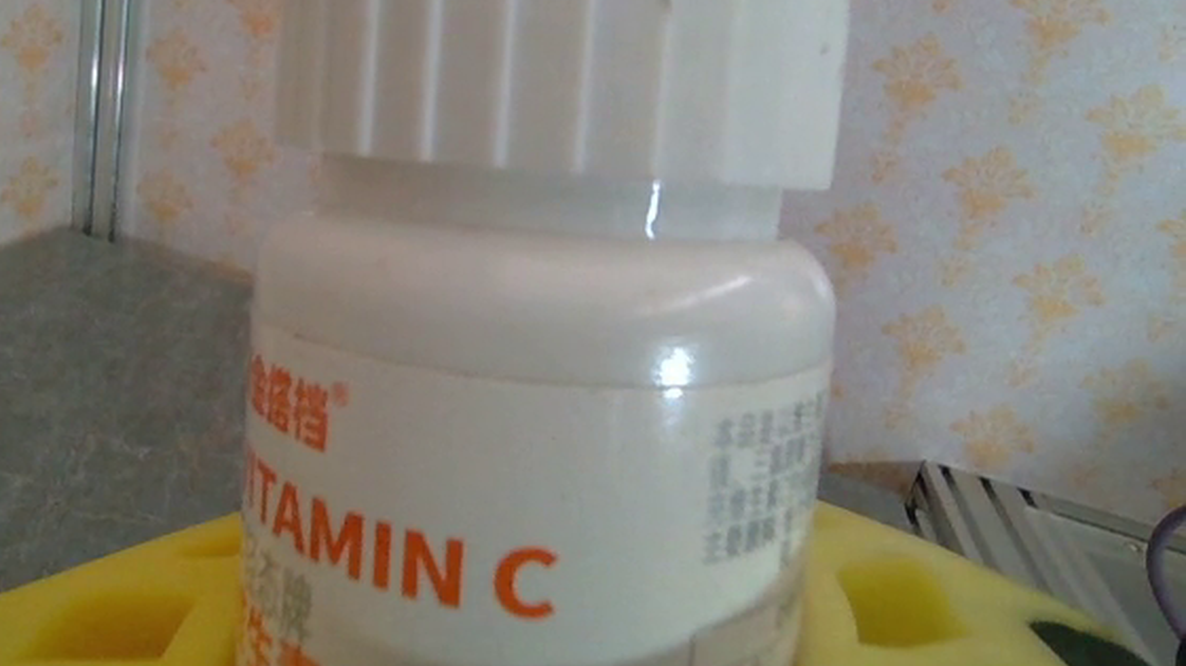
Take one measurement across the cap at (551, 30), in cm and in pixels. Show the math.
Physical size ≈ 4.2 cm
Edges: (286, 12), (845, 52)
Size in the image = √((845 − 286)² + (52 − 12)²) = 560 px
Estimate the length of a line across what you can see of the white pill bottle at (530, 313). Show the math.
Physical size ≈ 4.3 cm
Edges: (256, 301), (831, 328)
Size in the image = √((831 − 256)² + (328 − 301)²) = 576 px
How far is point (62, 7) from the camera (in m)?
0.662
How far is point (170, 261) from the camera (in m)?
0.742
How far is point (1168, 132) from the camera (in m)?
0.547
